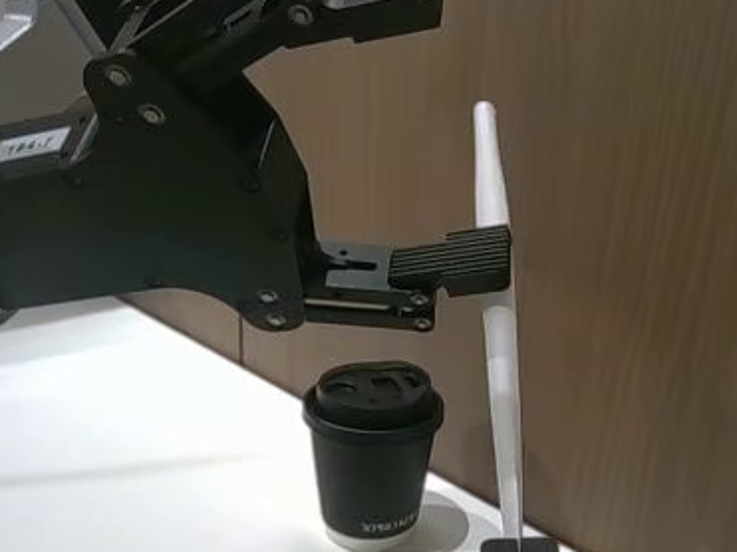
table position in the image: (68, 507)
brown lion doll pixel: not in view
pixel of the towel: not in the image
black cup pixel: (372, 457)
